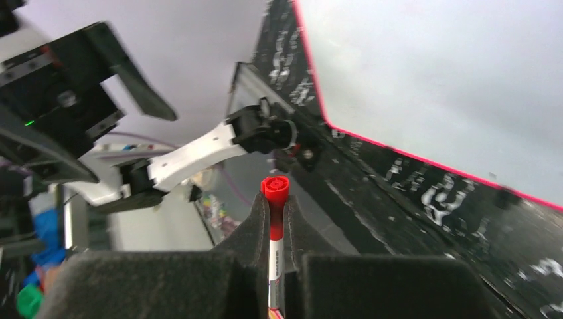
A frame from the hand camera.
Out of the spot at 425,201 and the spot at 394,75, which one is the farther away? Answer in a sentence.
Of the spot at 425,201 and the spot at 394,75, the one sitting further away is the spot at 425,201.
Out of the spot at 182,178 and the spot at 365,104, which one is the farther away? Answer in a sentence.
Of the spot at 182,178 and the spot at 365,104, the one sitting further away is the spot at 182,178.
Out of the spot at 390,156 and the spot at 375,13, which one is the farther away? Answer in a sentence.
Of the spot at 390,156 and the spot at 375,13, the one sitting further away is the spot at 390,156.
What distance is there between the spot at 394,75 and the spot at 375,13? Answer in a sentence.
Measured point to point, the spot at 394,75 and the spot at 375,13 are 2.9 inches apart.
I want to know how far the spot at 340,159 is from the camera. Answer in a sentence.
The camera sees the spot at 340,159 at a depth of 21.2 inches.
